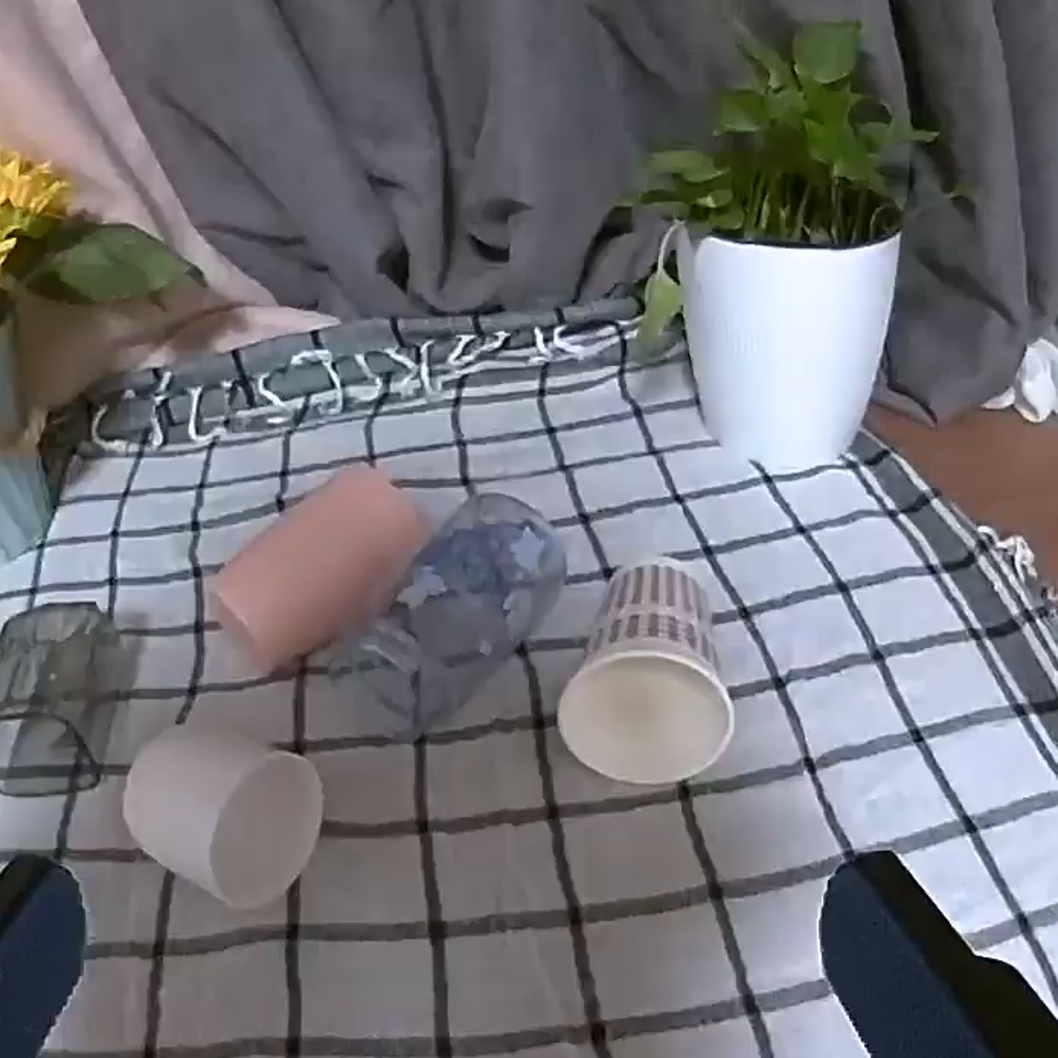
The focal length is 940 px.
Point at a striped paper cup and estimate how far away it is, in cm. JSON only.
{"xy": [647, 674], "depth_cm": 37.3}
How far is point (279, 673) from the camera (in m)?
0.489
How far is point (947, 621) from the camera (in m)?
0.448
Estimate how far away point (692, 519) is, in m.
0.541
